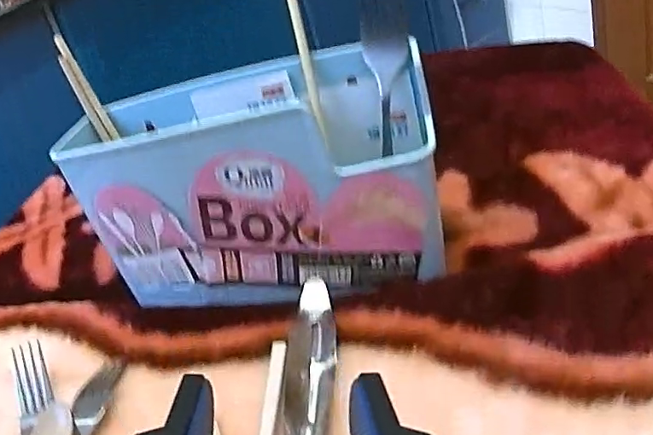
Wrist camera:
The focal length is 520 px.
### How wide is the light blue utensil box at (230, 208) from the gripper's point of view? Use cm.
Approx. 12.7 centimeters

### Checking: how far is the metal knife at (311, 350) from my camera right now? Use cm.
Approx. 23.5 centimeters

### Compute the norm of the vector from the light blue utensil box at (230, 208) to the metal fork at (36, 397). Use cm.
Approx. 15.3 centimeters

